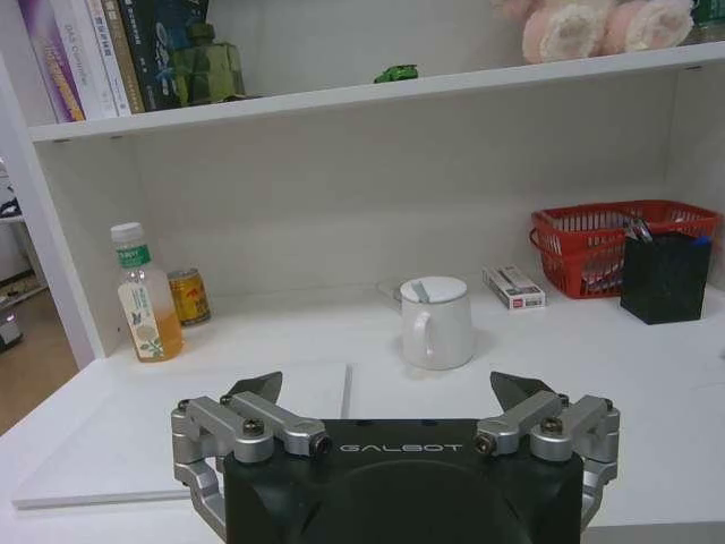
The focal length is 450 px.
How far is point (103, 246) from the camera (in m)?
0.716
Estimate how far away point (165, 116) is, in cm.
57.0
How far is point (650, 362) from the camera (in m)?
0.522
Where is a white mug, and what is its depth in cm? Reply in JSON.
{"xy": [436, 322], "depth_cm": 53.5}
